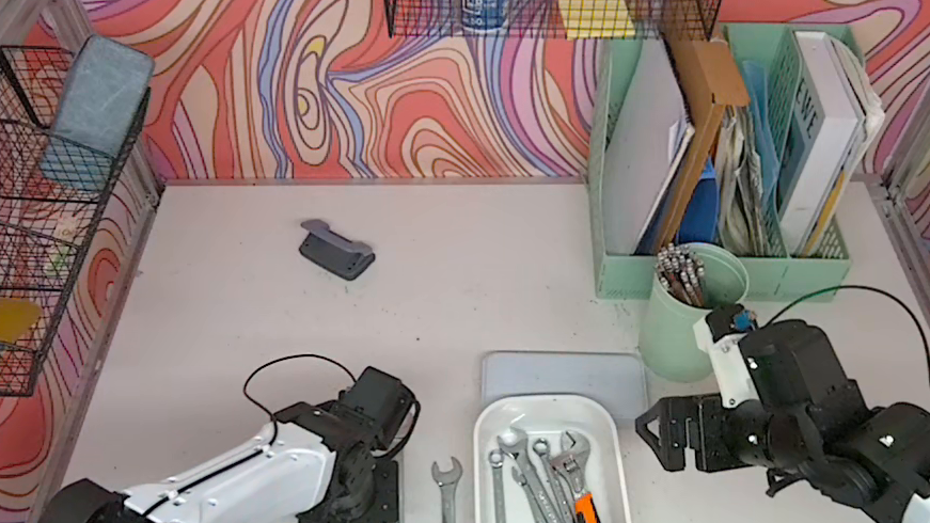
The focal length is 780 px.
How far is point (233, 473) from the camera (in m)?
0.545
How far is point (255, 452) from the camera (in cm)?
57.7
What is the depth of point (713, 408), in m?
0.702
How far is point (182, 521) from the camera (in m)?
0.477
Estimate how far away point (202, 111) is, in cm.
115.8
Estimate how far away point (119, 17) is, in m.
1.029
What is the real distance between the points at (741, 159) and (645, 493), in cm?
41.8
